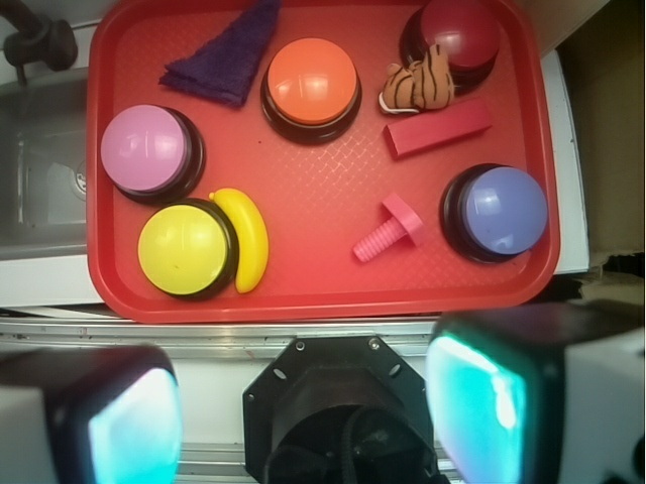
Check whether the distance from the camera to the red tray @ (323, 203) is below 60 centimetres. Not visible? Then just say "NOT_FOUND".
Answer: yes
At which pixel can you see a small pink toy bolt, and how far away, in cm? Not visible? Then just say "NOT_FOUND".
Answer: (389, 230), 27.0 centimetres
